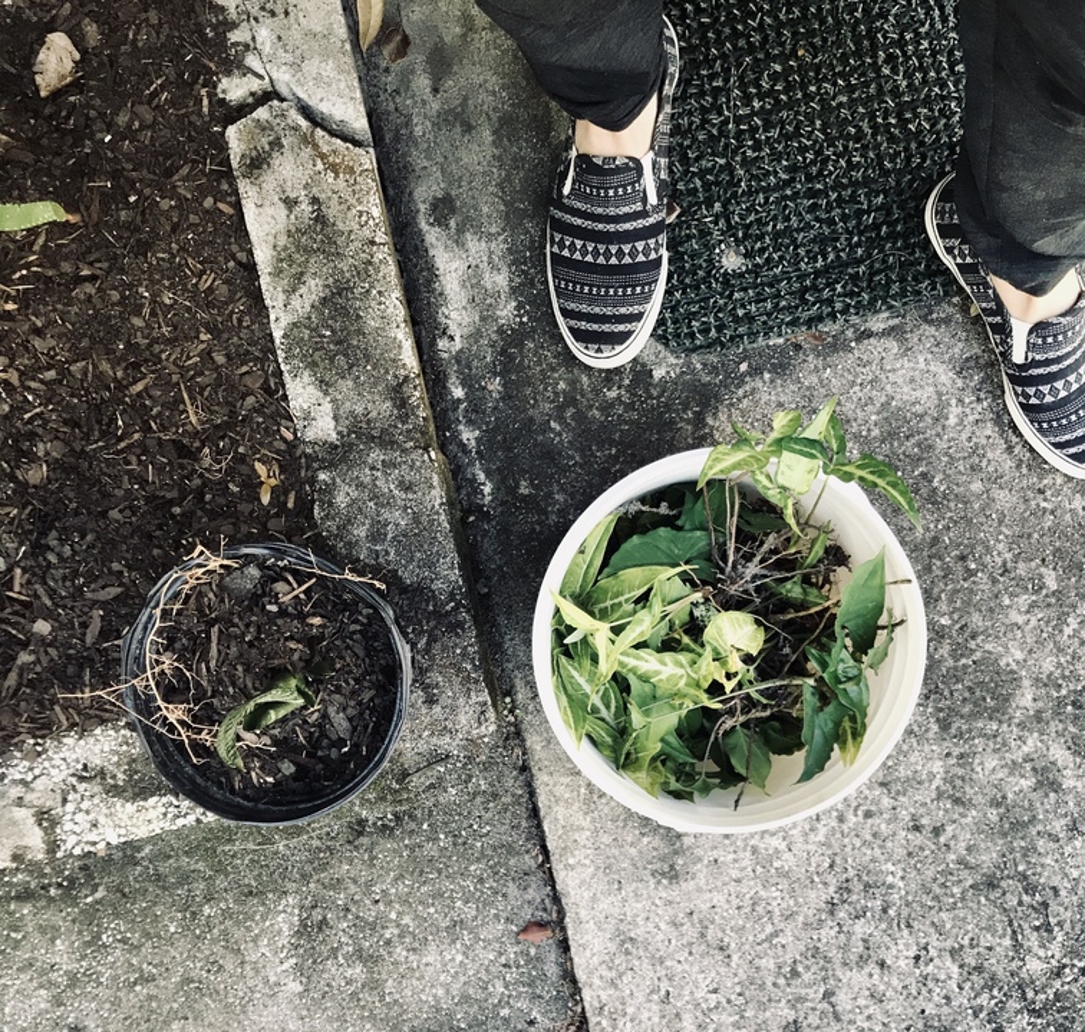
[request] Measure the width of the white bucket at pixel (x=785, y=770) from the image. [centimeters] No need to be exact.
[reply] 28 cm.
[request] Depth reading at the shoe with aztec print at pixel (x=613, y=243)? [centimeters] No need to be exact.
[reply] 110 cm.
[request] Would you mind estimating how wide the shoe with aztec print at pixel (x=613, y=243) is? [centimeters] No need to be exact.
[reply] 10 cm.
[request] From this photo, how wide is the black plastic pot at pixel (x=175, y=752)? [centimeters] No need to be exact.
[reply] 21 cm.
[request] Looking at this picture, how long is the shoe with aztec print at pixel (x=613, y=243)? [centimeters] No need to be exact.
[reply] 29 cm.
